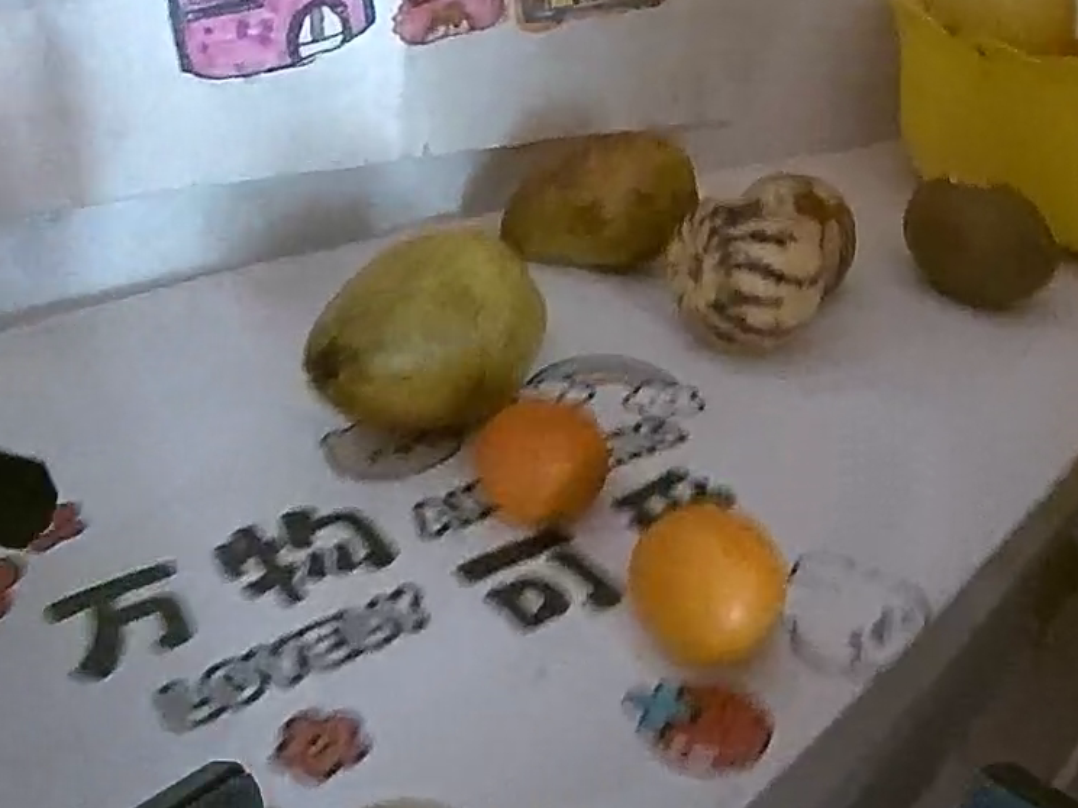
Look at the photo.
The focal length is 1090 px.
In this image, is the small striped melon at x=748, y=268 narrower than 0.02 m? No.
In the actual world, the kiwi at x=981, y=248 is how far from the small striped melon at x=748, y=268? 0.115 m.
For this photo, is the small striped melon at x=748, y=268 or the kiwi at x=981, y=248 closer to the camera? The small striped melon.
